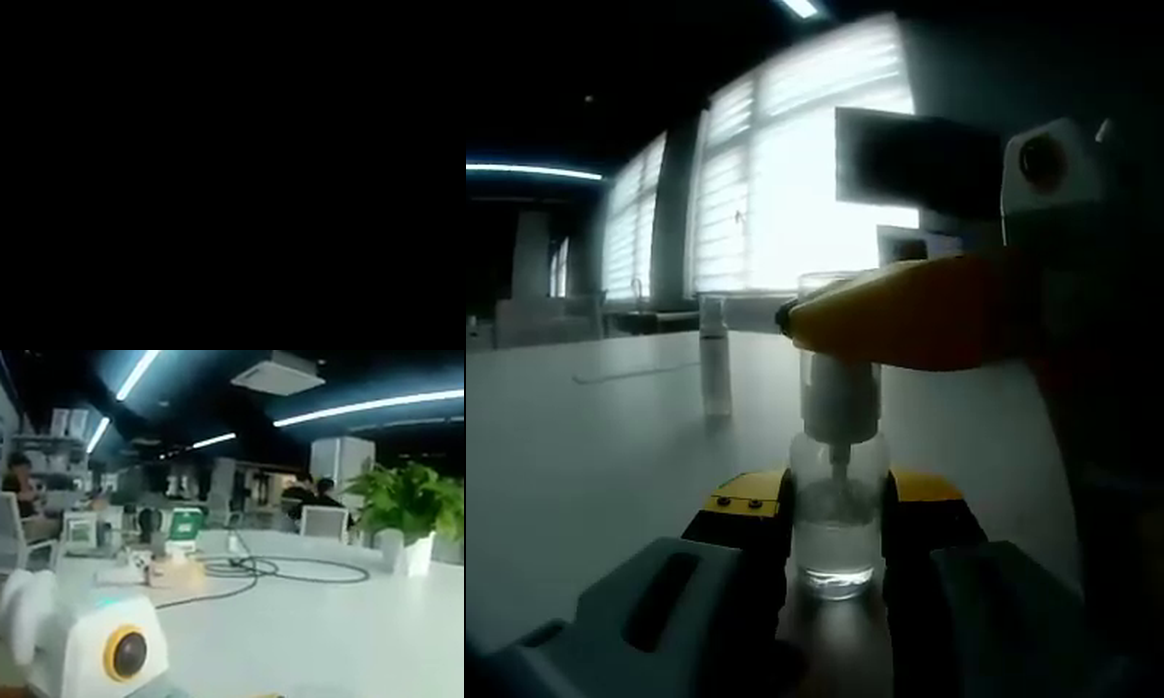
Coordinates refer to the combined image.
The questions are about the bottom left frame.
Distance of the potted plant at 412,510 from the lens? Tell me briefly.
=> It's 0.77 m away.
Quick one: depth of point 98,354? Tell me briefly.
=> The depth is 3.77 m.
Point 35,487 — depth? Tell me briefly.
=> Roughly 4.34 m from the viewpoint.
